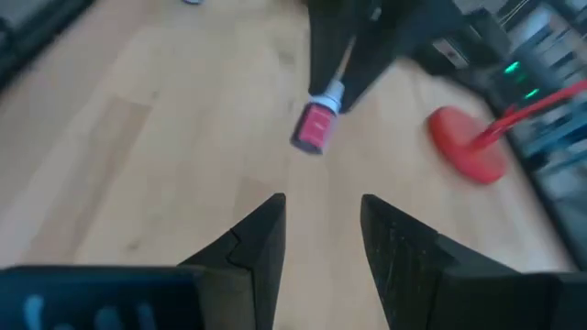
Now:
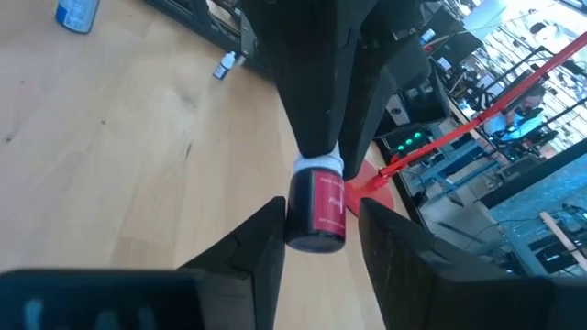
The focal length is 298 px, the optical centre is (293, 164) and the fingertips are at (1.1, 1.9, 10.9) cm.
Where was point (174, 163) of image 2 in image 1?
[279, 118]
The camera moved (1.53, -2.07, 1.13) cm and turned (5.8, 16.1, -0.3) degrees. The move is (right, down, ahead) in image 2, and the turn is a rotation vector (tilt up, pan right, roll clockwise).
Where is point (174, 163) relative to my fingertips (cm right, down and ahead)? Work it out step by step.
Match in image 1: (279, 118)
Lens distortion: small
Corrected for the turn = (279, 118) rotated by (-5.8, -16.1, 0.3) degrees = (192, 147)
Shift in x = 192 - 174 = 18 px
Pixels from centre = 192 - 293 = -101 px
Depth = (focal length * move right - pixels from centre * move ahead) / shift = (298 * 1.53 - (-101) * 1.13) / 18 = (455.94 - (-114.13)) / 18 = 570.07 / 18 = 31.7 cm
Right of the camera = (x - centre x) * depth / focal length = (174 - 293) * 31.7 / 298 = -12.7 cm
Down from the camera = (y - centre y) * depth / focal length = (163 - 164) * 31.7 / 298 = -0.1 cm
Offset = (right, down, depth) - fingertips = (-12.7, -0.1, 31.7) - (1.1, 1.9, 10.9) = (-13.8, -2.0, 20.8) cm
If I closed now, would that point be between the fingertips? no
